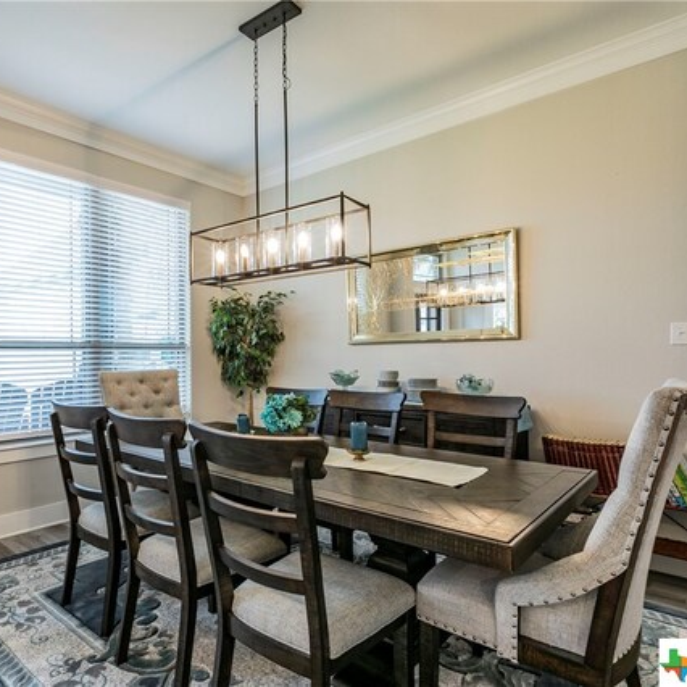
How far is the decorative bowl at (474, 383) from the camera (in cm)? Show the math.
Opposite edges: (456, 381), (493, 388)
Physical size ≈ 23.4 cm
Size in the image = √((493 − 456)² + (388 − 381)²) = 38 px
Focal length ≈ 500 px
Distance from the camera = focal length × physical size ÷ size in the image = 500 × 23.4 ÷ 38 = 307.9 cm
